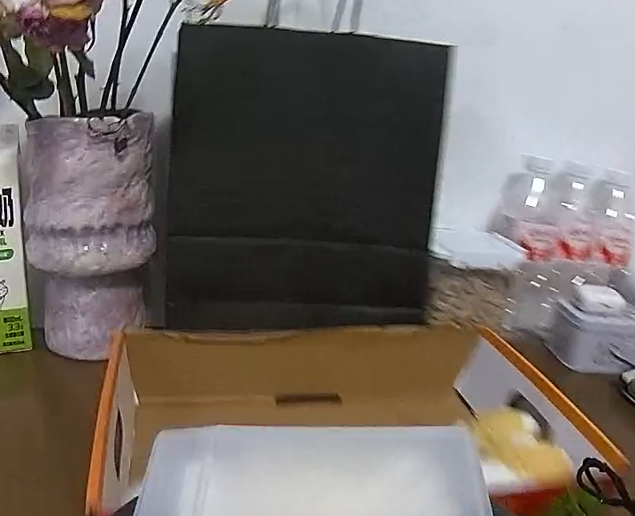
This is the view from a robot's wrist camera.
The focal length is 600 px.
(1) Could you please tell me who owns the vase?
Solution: Can't tell from the photo.
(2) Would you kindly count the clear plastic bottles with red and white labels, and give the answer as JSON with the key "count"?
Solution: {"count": 3}
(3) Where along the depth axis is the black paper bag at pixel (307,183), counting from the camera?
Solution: Approximately 21.1 inches.
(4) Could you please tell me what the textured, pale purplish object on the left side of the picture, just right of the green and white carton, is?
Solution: It is a vase with flowers in it.
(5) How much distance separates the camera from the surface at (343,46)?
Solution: The camera is 20.1 inches from the surface at (343,46).
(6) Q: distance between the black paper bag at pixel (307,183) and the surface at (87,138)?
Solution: Looks like 7.8 inches.
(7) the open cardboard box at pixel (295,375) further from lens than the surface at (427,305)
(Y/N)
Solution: N.
